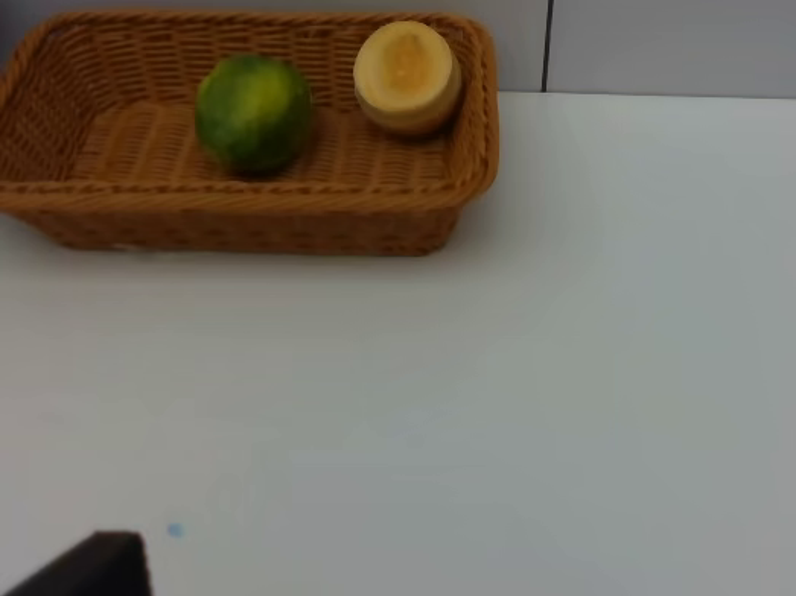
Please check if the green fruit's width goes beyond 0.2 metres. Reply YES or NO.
NO
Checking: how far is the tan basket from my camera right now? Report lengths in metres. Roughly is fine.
0.58
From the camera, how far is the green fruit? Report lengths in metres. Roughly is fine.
0.54
